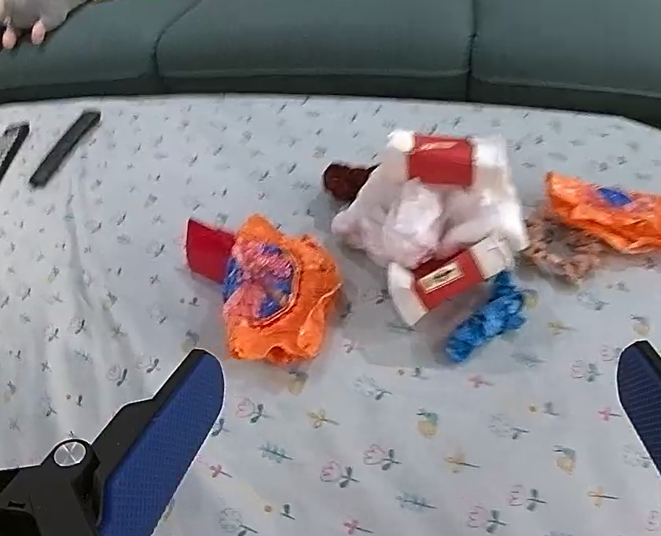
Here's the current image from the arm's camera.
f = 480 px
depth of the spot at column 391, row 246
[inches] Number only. 13.8
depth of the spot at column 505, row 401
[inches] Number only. 12.4
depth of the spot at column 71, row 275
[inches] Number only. 17.4
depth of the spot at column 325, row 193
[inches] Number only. 18.7
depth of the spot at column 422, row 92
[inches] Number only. 35.3
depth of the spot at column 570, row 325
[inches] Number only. 13.5
